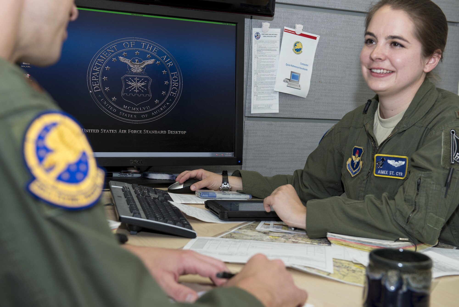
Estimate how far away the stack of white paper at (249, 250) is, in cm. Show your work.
Edge pixels: (184, 245), (333, 260)
Actual size across the line of sight ≈ 25.8 cm
Apparent size = √((333 - 184)² + (260 - 245)²) = 150 px
Focal length ≈ 410 px
Depth = focal length × actual size / apparent size = 410 × 25.8 / 150 = 70.5 cm
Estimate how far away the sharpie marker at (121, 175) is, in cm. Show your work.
Edge pixels: (106, 174), (141, 176)
Actual size across the line of sight ≈ 11.4 cm
Apparent size = √((141 - 106)² + (176 - 174)²) = 35 px
Depth = focal length × actual size / apparent size = 410 × 11.4 / 35 = 133.5 cm
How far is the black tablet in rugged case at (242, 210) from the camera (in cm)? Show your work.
Edge pixels: (208, 209), (273, 210)
Actual size across the line of sight ≈ 15.5 cm
Apparent size = √((273 - 208)² + (210 - 209)²) = 65 px
Depth = focal length × actual size / apparent size = 410 × 15.5 / 65 = 97.8 cm
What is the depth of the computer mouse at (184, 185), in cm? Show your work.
Edge pixels: (168, 191), (200, 180)
Actual size across the line of sight ≈ 10.7 cm
Apparent size = √((200 - 168)² + (191 - 180)²) = 34 px
Depth = focal length × actual size / apparent size = 410 × 10.7 / 34 = 129.0 cm
